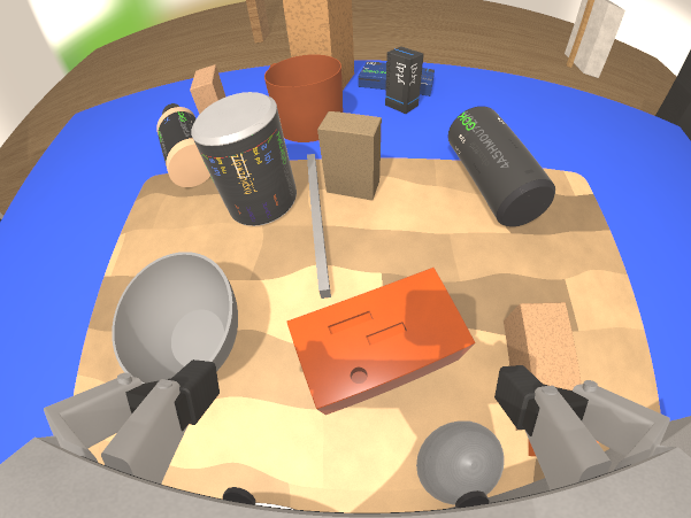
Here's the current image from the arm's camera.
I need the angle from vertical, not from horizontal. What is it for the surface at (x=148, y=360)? 31 deg
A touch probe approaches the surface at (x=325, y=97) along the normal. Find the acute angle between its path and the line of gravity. 89 deg
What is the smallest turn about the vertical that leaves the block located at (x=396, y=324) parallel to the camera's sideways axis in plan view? 20 deg
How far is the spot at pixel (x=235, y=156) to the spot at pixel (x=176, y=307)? 14 cm
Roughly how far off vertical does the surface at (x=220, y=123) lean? 90 deg
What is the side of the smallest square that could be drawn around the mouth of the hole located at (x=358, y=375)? 1 cm
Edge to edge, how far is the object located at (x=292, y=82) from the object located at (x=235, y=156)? 6 cm
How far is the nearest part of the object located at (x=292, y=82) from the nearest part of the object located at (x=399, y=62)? 6 cm
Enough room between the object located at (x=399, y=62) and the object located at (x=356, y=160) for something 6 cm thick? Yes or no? Yes
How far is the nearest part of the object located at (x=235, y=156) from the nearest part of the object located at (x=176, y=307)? 7 cm
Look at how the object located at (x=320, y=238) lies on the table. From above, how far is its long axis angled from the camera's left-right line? 83 deg
